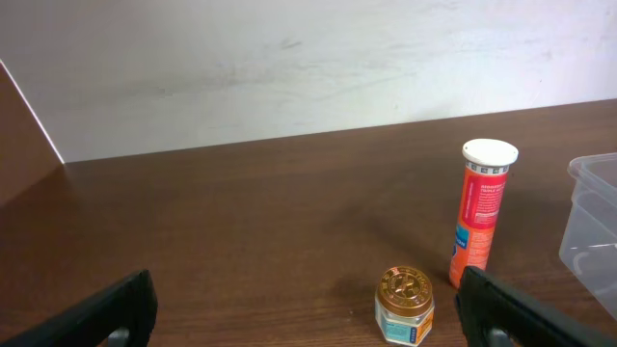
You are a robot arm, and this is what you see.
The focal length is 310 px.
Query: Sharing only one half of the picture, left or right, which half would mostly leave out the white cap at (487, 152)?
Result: left
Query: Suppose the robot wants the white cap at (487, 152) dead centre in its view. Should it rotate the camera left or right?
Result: right
